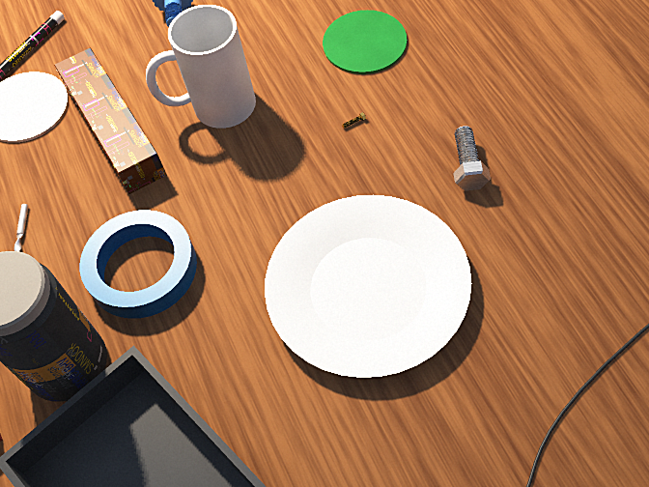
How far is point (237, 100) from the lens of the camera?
907 mm

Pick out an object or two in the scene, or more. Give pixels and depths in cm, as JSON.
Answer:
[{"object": "jar", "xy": [30, 325], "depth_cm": 67.5}, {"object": "bolt", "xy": [172, 8], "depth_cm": 99.2}]

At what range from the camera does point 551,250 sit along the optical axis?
814mm

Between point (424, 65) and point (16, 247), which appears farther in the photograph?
point (424, 65)

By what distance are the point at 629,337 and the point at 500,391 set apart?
0.129 metres

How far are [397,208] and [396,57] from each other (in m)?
0.211

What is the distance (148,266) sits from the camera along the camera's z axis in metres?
0.852

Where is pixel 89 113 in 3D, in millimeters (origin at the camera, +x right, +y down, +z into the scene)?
(-248, -137, 912)

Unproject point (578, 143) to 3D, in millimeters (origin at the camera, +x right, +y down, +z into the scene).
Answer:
(265, -104, 876)

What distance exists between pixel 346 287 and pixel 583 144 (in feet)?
0.966

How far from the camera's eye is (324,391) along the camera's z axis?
2.508 feet

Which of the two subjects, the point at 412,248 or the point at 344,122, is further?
the point at 344,122

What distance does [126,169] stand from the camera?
0.870m

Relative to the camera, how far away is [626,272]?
0.794 metres

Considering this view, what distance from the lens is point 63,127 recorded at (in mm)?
958

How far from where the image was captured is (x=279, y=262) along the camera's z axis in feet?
2.692

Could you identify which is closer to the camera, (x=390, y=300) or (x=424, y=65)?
(x=390, y=300)

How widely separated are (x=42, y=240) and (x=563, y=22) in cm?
61.8
